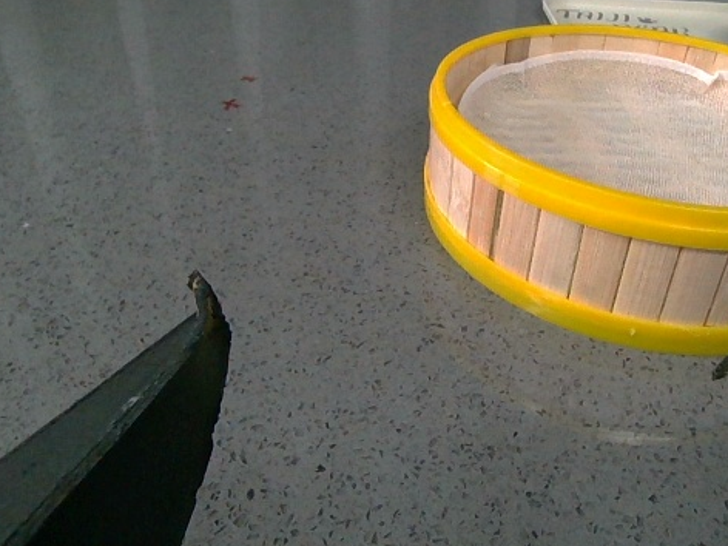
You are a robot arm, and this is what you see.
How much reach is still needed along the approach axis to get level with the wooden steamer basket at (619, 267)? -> 10.3 cm.
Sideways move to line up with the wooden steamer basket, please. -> Right: 6.2 cm.
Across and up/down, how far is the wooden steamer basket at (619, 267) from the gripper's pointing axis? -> Right: 6.2 cm, down: 6.5 cm.
